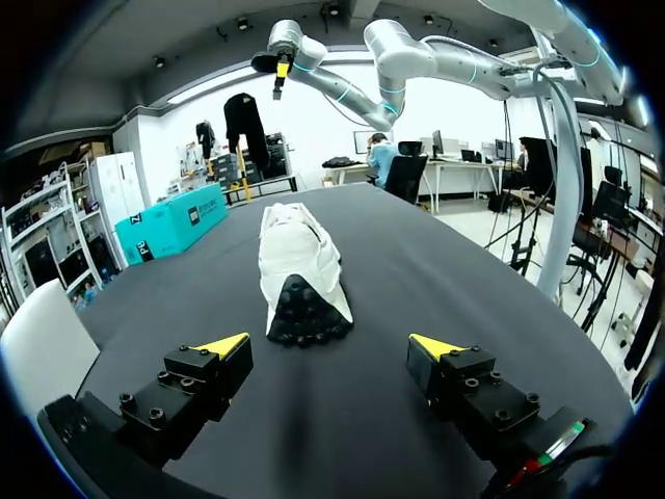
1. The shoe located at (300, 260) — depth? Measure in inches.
around 7.5 inches
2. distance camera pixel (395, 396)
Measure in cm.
around 14.2 centimeters
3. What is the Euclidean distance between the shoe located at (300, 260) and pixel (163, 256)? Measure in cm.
around 58.7 centimeters
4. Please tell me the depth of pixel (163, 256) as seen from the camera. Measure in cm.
around 52.7 centimeters
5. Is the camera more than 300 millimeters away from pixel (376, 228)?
yep
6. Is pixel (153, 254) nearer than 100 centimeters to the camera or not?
yep
